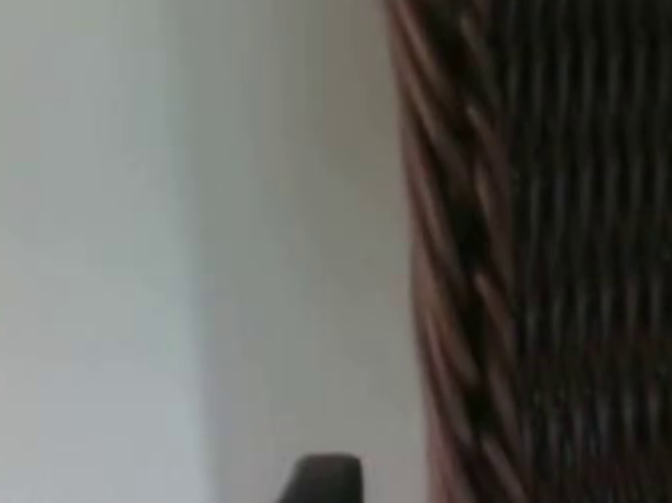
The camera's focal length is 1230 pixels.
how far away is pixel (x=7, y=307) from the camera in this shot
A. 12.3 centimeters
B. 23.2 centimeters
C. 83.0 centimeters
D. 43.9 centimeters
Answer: B.
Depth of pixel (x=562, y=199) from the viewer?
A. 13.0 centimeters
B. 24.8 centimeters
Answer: B.
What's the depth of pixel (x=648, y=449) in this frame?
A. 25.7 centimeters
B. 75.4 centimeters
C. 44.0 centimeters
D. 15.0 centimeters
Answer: A.
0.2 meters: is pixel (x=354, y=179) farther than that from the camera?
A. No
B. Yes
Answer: B.
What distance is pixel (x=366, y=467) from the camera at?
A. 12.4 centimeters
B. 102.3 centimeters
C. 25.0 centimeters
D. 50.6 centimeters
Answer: C.
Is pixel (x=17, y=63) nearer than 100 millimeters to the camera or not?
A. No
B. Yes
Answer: A.
